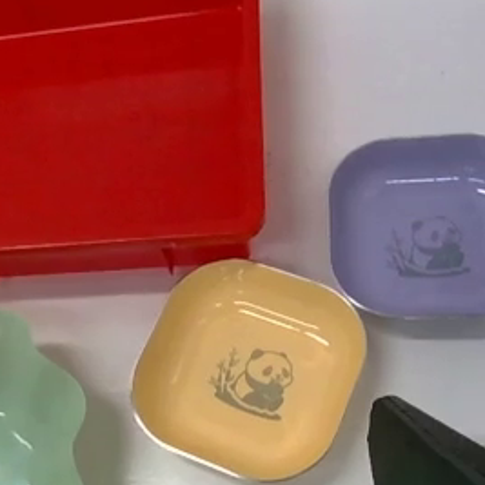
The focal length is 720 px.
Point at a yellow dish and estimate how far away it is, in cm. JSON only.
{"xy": [255, 351], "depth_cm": 51.1}
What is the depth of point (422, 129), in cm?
55.8
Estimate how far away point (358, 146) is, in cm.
56.3
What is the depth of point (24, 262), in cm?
54.7
